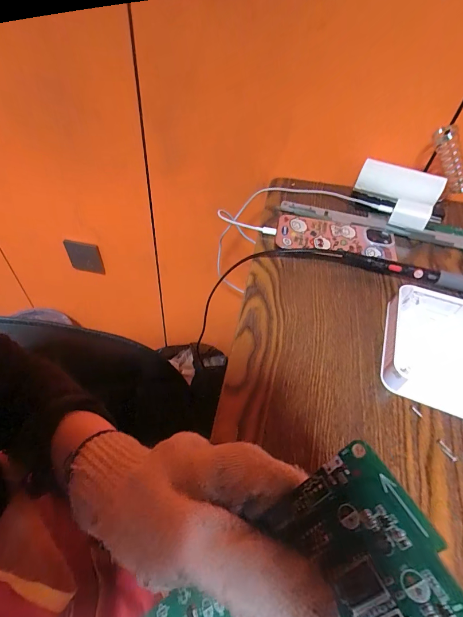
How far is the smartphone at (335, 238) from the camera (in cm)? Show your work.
Edges: (276, 230), (395, 247)
True size across the line of sight ≈ 15.1 cm
Size in the image = √((395 - 276)² + (247 - 230)²) = 120 px
Focal length ≈ 330 px
Distance from the camera = focal length × true size / size in the image = 330 × 15.1 / 120 = 41.5 cm
